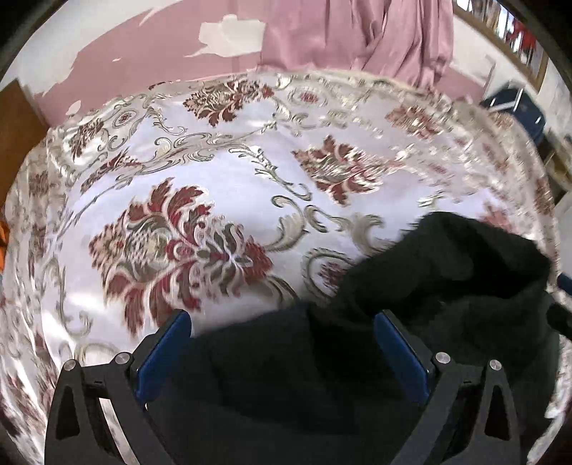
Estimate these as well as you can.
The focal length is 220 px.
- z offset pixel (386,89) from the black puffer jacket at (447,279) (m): 0.333
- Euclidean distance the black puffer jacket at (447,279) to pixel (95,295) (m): 0.306
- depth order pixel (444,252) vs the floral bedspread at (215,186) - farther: floral bedspread at (215,186)
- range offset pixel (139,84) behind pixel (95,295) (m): 0.360
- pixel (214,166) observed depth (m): 0.235
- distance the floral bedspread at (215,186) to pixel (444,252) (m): 0.224
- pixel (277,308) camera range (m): 0.187
